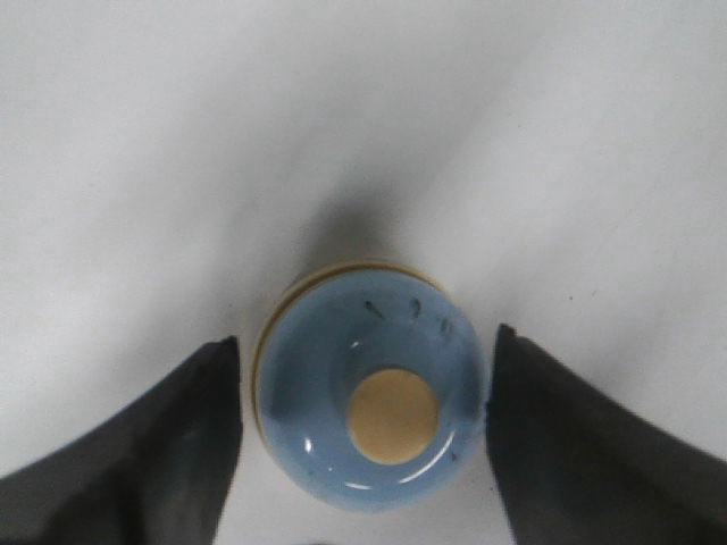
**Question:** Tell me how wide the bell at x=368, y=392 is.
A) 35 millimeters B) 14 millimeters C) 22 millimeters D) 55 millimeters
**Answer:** D) 55 millimeters

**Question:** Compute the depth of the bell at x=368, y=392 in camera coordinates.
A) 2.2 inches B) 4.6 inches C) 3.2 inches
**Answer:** B) 4.6 inches

